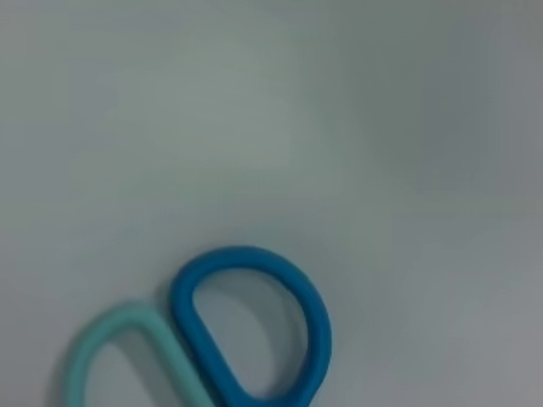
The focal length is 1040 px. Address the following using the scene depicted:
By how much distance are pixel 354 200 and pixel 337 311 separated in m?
0.023

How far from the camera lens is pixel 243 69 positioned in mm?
213

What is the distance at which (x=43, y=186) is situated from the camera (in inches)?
7.94

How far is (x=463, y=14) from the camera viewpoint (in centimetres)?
22.5

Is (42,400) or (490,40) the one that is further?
(490,40)

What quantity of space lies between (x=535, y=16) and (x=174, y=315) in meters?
0.100

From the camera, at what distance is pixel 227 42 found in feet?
0.698

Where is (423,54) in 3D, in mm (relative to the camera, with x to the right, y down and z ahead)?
(32, -31, 222)

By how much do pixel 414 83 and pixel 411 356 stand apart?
0.183 feet

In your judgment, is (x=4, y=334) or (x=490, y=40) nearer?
(x=4, y=334)

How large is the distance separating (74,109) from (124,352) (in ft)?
0.160

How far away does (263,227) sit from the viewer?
0.211 meters

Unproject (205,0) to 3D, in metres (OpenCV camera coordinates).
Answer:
(-0.013, -0.042, 0.213)

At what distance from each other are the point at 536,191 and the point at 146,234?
0.267 feet

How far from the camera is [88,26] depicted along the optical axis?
207 mm

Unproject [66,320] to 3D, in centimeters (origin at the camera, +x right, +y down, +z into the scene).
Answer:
(-3.9, 2.3, 20.0)

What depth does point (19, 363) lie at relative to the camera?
0.648 feet

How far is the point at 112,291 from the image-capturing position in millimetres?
203

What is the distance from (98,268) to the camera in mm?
202
